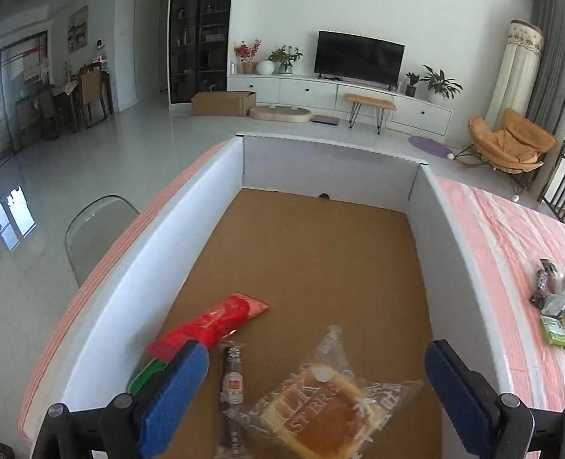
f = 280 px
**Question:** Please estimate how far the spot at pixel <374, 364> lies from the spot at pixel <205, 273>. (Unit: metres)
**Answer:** Roughly 0.215 metres in a straight line.

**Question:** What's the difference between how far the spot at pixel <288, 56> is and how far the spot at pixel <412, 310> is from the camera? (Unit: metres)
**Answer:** Close to 2.186 metres.

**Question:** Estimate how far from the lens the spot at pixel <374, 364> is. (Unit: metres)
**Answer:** It's about 0.229 metres away.

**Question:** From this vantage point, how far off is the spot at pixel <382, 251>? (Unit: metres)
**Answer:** The spot at pixel <382, 251> sits about 0.361 metres away.

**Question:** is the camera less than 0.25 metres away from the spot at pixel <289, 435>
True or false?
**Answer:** True

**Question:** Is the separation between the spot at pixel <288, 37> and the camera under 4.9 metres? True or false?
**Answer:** True

